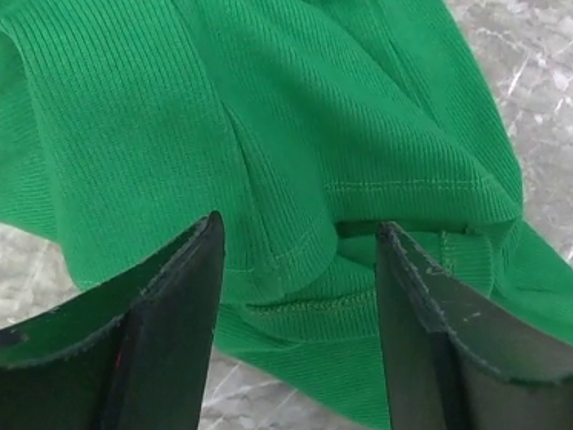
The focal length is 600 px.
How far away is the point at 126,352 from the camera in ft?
0.272

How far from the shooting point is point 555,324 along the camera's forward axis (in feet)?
0.786

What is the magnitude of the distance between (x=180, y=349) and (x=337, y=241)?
0.089 m

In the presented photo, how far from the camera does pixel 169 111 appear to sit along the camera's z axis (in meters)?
0.149

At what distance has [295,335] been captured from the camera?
0.663ft

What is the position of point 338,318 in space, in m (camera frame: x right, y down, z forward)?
(0.017, 0.033, 0.199)

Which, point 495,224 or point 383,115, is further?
point 495,224

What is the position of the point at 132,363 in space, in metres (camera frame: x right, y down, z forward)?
(-0.021, 0.020, 0.085)

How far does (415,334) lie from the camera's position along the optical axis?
0.088m

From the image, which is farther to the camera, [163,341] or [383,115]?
[383,115]

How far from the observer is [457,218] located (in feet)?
0.662

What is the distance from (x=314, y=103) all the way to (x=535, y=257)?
0.125 metres

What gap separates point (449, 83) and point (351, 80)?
5.3 centimetres

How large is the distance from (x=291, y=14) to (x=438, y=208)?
7.9 cm

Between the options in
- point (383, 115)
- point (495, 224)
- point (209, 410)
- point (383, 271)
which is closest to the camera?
point (383, 271)

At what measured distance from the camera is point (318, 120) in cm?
18.0

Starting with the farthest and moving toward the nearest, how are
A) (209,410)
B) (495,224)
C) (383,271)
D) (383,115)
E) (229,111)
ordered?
(209,410)
(495,224)
(383,115)
(229,111)
(383,271)

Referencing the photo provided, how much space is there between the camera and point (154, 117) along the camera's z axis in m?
0.149

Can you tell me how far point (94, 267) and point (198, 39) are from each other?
0.220ft

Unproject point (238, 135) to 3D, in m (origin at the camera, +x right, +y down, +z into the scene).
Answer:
(-0.012, -0.021, 0.159)

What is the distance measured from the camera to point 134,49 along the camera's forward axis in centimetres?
14.3

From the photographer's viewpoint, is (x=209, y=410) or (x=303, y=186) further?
(x=209, y=410)

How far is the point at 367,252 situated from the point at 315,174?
37 mm
